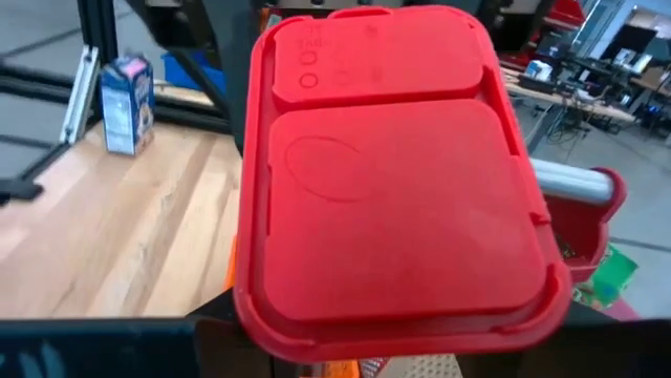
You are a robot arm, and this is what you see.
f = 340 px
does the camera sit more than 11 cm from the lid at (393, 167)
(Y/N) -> N
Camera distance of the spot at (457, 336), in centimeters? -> It's 4.7 cm away.
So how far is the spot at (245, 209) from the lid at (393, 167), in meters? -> 0.026 m or so.
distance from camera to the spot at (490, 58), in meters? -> It's 0.066 m away.
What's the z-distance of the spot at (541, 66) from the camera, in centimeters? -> About 240.2 cm.
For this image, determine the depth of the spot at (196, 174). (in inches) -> 19.9 in, roughly.
